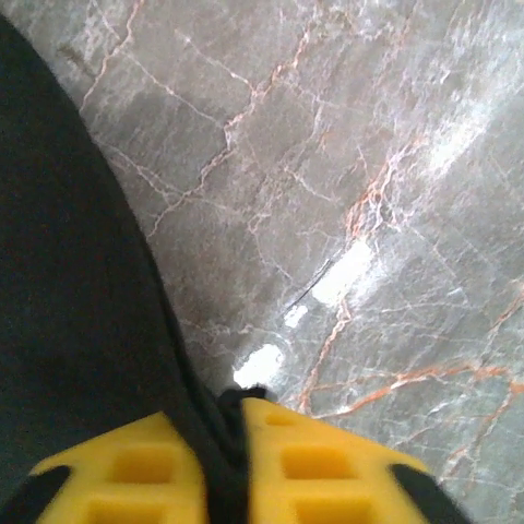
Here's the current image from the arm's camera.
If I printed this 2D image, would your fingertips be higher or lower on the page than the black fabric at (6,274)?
Lower

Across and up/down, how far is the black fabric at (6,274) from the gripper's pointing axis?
Left: 5.4 centimetres, up: 2.4 centimetres

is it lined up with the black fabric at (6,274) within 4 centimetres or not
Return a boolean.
False

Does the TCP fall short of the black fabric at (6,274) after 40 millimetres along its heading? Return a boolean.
False

